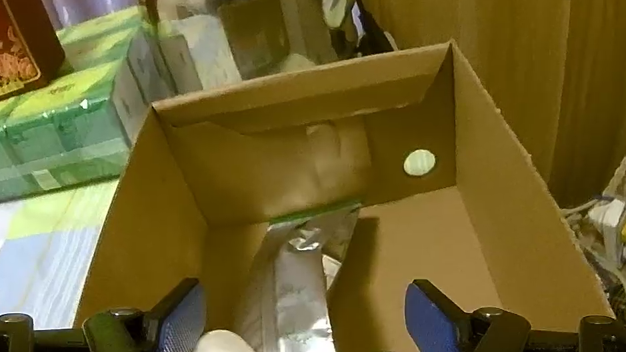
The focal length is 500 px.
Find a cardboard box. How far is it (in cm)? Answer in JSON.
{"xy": [219, 163], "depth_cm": 36.4}
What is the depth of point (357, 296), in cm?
33.8
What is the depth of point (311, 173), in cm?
37.3
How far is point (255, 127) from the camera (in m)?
0.344
